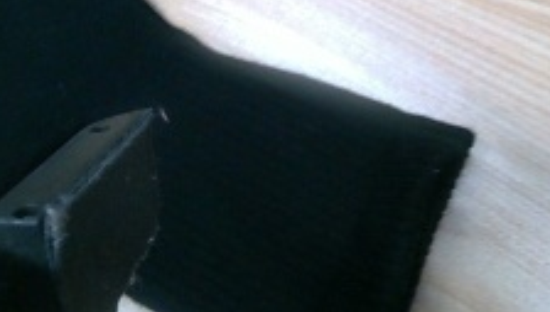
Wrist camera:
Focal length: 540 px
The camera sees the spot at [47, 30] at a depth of 20 centimetres.
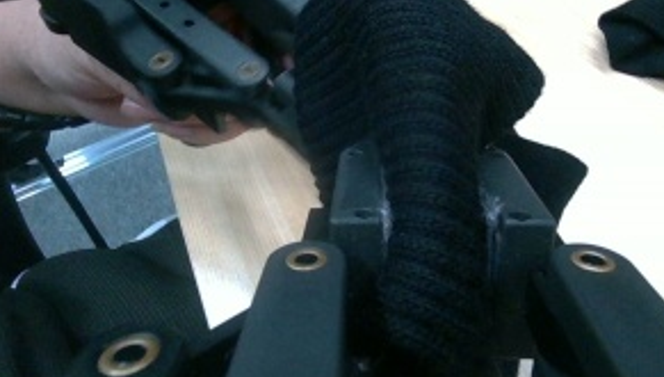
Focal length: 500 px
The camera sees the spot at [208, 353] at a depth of 7 centimetres.
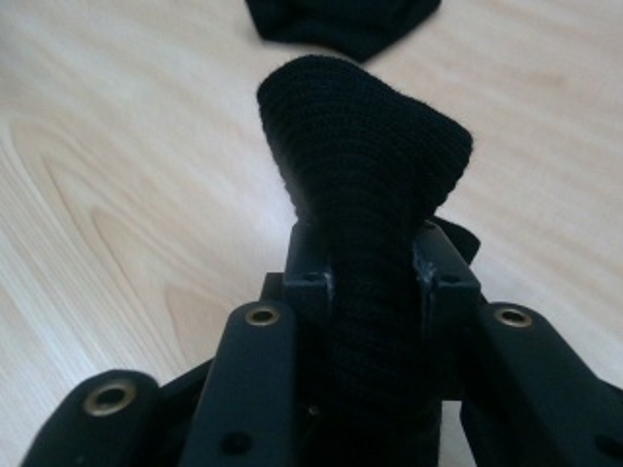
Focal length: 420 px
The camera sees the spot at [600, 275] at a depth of 16 centimetres.
